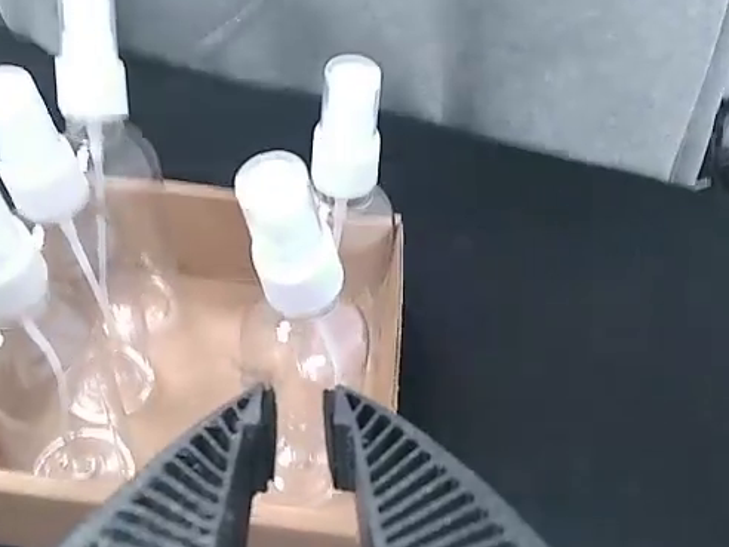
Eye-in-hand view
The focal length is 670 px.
- What's the camera depth reading for point (707,283), in inches?
- 13.9 inches
- Check the photo: how much farther is point (574,246) than point (200,218), in inches?
- 2.0 inches
- Does point (224,108) appear closer to the camera than point (122,503) in this picture? Return a boolean.
- false
- Out of point (417,60) and point (371,451), which is closer in?
- point (371,451)
- How far is point (200,218) to point (224,108), in inches?
- 5.3 inches
- Calculate the distance from point (122,503) to point (707,283). Measure in inches.
- 13.2 inches
- Kindly provide the distance between point (574,246) and point (371,451). Measure in inches.
- 11.1 inches
